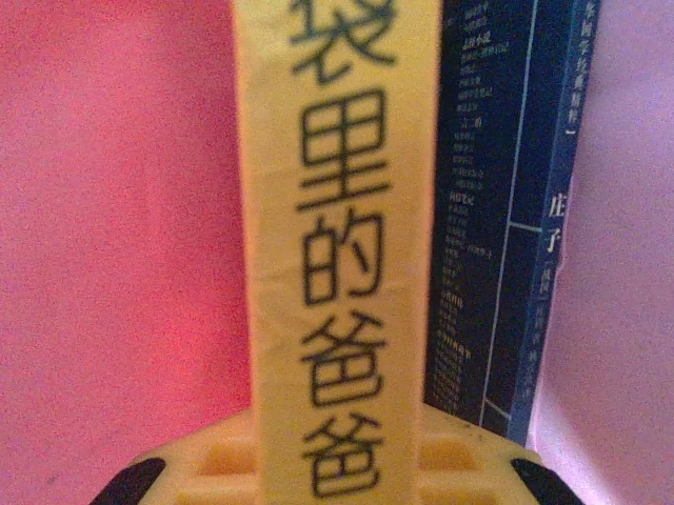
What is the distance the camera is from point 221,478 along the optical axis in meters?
0.059

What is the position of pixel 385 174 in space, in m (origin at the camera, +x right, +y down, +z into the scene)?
(0.005, -0.009, 0.044)

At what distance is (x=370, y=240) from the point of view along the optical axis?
0.150ft

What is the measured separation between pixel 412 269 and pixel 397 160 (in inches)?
0.48

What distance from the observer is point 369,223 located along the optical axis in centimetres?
4.5

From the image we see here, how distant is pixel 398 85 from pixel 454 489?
0.053 m

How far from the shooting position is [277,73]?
0.136 ft

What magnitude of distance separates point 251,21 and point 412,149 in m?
0.021

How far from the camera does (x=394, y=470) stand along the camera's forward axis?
50 millimetres

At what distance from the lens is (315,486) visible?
0.049 meters

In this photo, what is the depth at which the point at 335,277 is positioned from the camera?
46 mm

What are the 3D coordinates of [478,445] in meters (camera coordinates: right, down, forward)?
(0.023, 0.031, 0.067)

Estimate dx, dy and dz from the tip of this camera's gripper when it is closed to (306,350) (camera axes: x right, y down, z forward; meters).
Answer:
(-0.004, -0.025, -0.046)

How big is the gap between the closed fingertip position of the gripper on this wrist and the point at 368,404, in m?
0.048

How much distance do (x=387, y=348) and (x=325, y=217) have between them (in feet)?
0.055

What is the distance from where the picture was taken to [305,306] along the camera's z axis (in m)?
0.046

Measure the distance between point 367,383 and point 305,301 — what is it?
0.013 meters

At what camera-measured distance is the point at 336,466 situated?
1.95 inches

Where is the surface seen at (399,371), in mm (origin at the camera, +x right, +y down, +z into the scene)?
(7, 14, 49)
